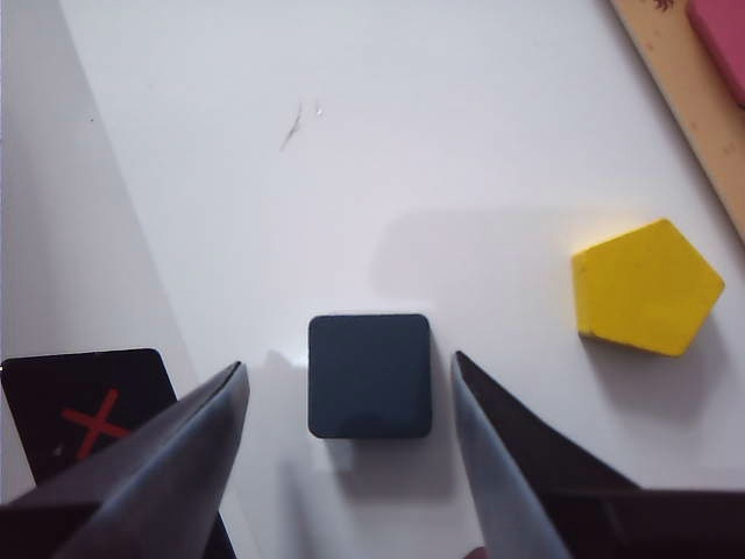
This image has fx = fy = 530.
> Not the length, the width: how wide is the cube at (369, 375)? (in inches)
1.3
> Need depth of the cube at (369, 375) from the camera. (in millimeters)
138
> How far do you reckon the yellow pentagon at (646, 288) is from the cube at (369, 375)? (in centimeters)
7.4
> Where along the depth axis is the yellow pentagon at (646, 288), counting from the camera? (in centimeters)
13.5
